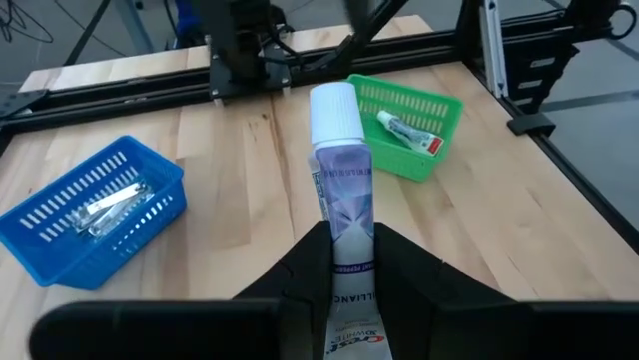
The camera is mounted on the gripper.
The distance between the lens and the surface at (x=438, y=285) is 64 millimetres.
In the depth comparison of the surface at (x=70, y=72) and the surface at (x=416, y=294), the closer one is the surface at (x=416, y=294).
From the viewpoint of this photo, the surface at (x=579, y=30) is 565 millimetres away.
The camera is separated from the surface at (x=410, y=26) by 633 millimetres.
